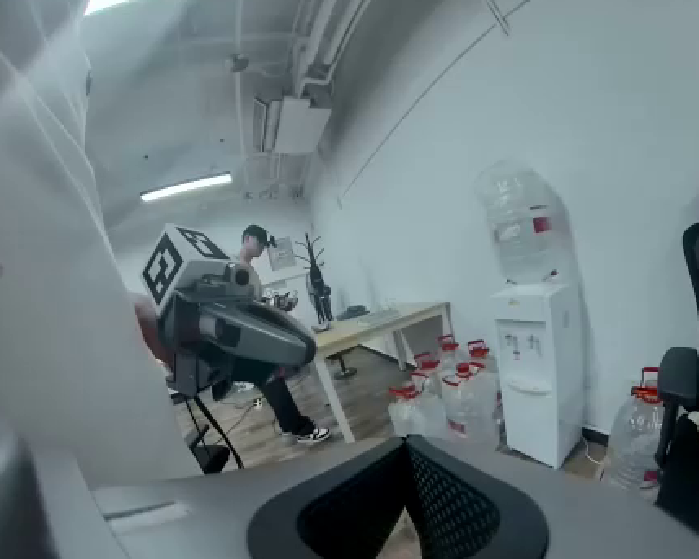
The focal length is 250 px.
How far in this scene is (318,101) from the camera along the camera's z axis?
2.73m

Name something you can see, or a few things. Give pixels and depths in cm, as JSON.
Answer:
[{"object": "dispenser", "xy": [538, 369], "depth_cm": 74.5}]

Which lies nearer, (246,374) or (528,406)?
(246,374)

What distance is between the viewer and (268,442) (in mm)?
1854

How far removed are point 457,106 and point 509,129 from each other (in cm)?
42.3

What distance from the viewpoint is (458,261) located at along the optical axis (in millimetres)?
1493

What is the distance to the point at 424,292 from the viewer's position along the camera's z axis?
76.13 inches

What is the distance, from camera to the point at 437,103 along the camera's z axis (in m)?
1.39

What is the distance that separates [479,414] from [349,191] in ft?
9.24

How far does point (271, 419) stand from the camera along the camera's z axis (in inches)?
91.02

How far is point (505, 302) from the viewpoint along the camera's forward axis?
847 millimetres

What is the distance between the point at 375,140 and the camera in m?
2.24

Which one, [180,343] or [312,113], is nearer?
[180,343]

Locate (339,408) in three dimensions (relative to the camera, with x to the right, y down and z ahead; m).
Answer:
(-0.084, 0.767, 1.371)

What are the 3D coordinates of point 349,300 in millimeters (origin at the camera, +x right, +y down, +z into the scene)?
(-5, 334, 3951)

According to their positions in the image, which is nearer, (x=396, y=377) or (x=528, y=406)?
(x=528, y=406)

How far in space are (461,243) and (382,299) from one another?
1.46 metres

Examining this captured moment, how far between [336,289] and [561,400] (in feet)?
13.54
